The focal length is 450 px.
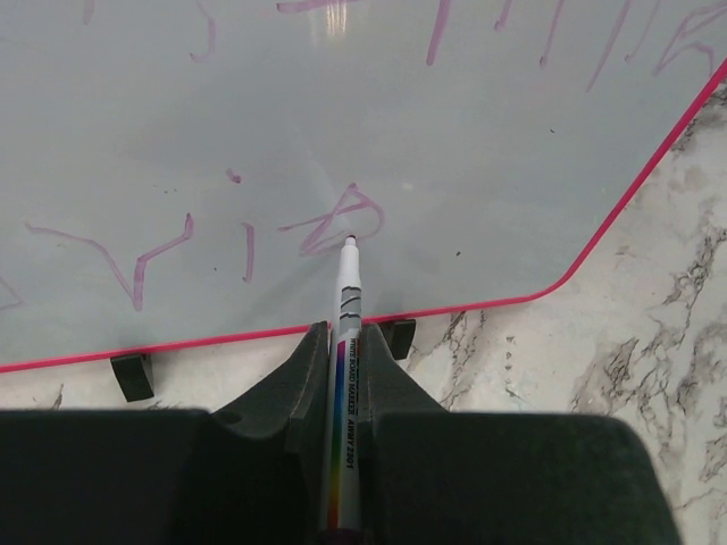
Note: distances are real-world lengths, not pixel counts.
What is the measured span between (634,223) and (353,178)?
0.281 meters

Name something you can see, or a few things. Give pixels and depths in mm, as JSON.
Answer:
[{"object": "white whiteboard marker", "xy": [348, 284], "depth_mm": 165}]

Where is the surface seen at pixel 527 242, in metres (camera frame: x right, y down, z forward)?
(0.083, -0.019, 0.230)

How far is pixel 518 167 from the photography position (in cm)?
18.5

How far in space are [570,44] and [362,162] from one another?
7.9 cm

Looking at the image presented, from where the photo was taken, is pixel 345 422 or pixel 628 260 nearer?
pixel 345 422

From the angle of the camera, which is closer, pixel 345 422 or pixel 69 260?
pixel 345 422

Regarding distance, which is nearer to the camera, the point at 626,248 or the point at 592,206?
the point at 592,206

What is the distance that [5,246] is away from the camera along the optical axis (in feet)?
0.502

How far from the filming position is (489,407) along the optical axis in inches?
10.96

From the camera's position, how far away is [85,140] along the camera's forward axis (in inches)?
5.12

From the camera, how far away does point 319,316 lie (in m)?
0.237

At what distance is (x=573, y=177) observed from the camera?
19.8 centimetres

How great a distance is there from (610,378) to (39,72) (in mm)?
339

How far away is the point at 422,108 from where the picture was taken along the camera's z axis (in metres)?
0.151

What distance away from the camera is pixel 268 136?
14.4cm

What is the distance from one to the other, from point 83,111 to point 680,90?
0.694 feet

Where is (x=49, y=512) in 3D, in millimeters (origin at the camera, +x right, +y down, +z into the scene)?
(-22, 16, 31)
